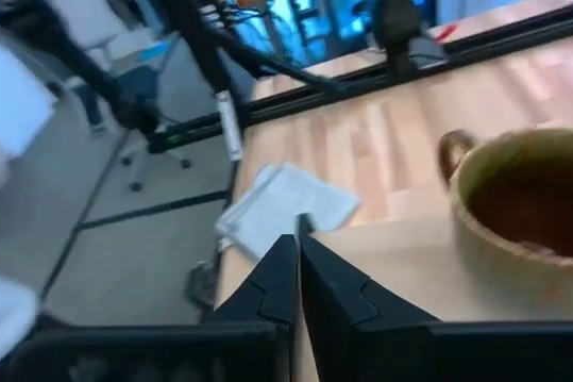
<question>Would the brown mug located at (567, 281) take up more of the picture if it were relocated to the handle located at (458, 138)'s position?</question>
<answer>No</answer>
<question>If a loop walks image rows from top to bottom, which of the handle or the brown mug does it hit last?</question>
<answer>The brown mug</answer>
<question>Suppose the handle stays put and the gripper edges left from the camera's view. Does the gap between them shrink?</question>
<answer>No</answer>
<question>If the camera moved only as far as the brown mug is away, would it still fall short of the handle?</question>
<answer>Yes</answer>
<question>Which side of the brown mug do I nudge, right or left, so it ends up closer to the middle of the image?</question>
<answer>Right</answer>
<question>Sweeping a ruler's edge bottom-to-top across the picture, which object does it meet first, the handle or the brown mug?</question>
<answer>The brown mug</answer>
